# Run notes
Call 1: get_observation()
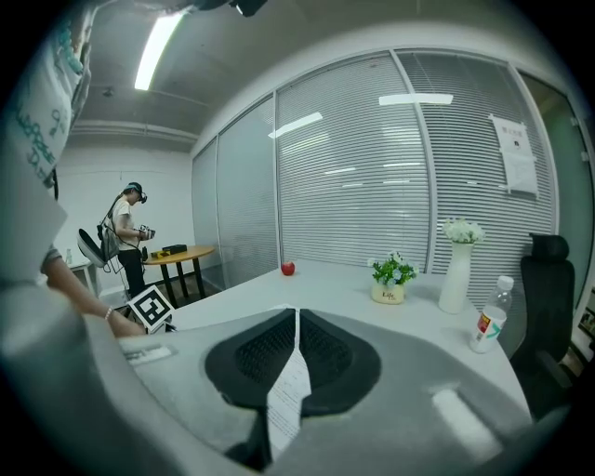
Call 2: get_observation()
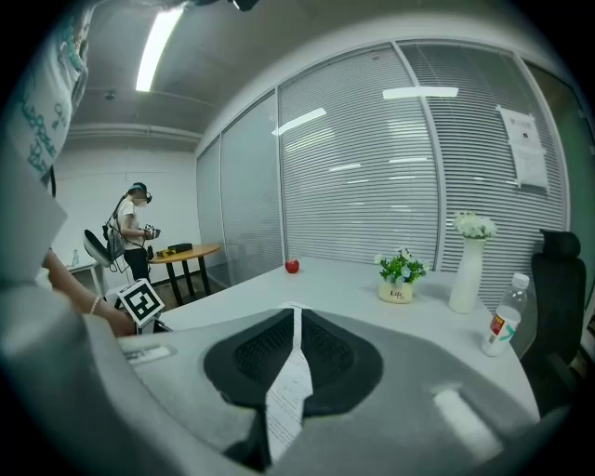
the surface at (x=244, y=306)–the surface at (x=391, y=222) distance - 87 cm
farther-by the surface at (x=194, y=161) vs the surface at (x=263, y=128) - 115 cm
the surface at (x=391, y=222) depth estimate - 74 cm
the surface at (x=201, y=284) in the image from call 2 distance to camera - 226 cm
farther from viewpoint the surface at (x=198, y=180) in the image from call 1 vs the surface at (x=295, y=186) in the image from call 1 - The surface at (x=198, y=180) in the image from call 1
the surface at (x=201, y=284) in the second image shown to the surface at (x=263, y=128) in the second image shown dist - 268 cm
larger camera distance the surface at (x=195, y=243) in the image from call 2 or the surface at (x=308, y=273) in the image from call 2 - The surface at (x=195, y=243) in the image from call 2
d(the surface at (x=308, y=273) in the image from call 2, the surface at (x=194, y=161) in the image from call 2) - 332 cm
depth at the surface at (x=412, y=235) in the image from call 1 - 70 cm
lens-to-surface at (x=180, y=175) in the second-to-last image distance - 220 cm
